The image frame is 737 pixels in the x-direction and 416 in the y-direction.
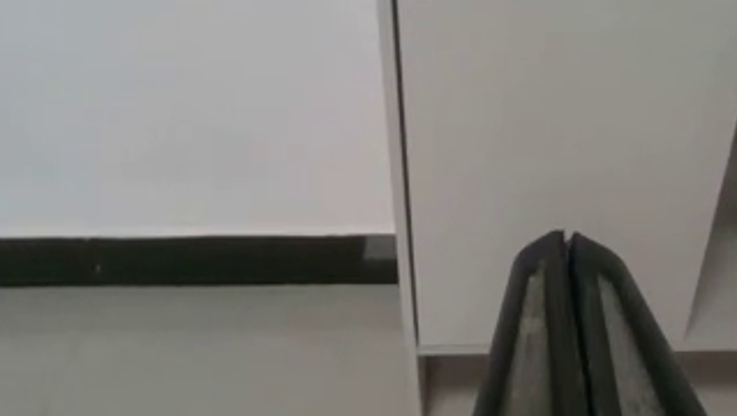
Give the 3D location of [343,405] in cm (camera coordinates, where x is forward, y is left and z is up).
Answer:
(88.2, 2.8, -23.3)

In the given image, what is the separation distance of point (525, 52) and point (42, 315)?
78.5cm

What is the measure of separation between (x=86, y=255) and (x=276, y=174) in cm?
28.6

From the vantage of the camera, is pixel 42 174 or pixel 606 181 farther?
pixel 42 174

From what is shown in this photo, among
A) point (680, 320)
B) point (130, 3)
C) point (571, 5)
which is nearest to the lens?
point (571, 5)

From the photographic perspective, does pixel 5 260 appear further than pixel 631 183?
Yes

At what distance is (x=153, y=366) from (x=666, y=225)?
65.0 centimetres

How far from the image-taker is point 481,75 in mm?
547

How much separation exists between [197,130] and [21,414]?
390mm

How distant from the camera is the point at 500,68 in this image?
0.543m

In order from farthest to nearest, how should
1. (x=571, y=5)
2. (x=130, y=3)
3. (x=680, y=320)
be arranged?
(x=130, y=3) → (x=680, y=320) → (x=571, y=5)

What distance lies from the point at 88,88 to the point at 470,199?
0.524m

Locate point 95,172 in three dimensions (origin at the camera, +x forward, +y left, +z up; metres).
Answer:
(0.996, 0.325, 0.040)

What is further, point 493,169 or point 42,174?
point 42,174

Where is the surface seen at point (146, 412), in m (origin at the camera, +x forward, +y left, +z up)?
(0.909, 0.254, -0.240)

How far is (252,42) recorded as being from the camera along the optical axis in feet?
2.891

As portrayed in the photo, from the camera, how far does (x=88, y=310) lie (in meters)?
1.052

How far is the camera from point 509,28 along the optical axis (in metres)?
0.526

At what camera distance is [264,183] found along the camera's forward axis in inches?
38.72

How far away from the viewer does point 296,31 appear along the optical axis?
0.869 metres

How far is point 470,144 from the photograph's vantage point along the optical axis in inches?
22.79

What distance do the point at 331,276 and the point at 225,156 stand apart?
0.692 ft

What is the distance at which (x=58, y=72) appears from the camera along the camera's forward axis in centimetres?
92.7
